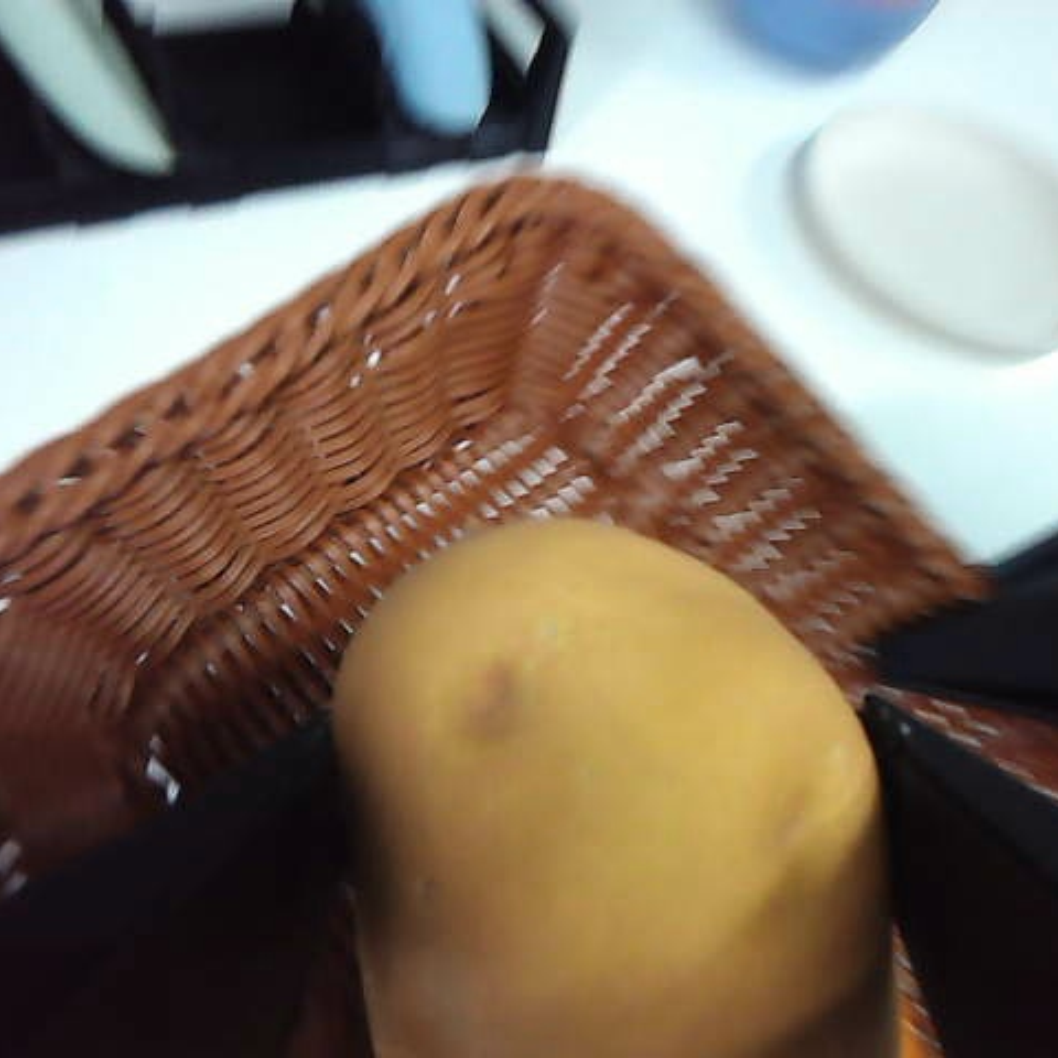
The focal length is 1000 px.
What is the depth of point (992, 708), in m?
0.268
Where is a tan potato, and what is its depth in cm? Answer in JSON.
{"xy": [616, 796], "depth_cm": 9.7}
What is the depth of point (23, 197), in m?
0.421
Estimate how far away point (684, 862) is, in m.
0.096
